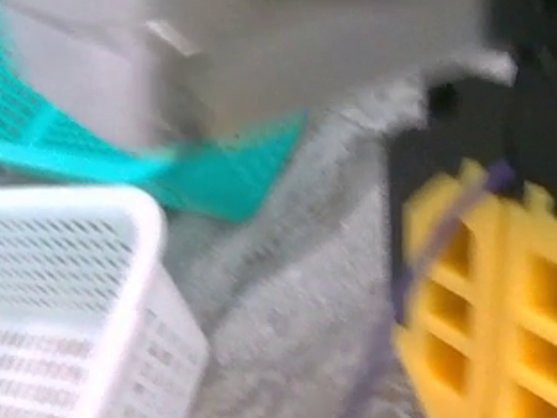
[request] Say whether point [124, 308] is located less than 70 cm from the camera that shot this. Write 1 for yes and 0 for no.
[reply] 1
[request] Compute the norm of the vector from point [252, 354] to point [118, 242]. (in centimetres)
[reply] Best guess: 9.4 cm.
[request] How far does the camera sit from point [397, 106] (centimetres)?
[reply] Depth: 42.8 cm.
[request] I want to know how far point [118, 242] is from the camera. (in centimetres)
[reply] Point [118, 242] sits about 36.2 cm away.
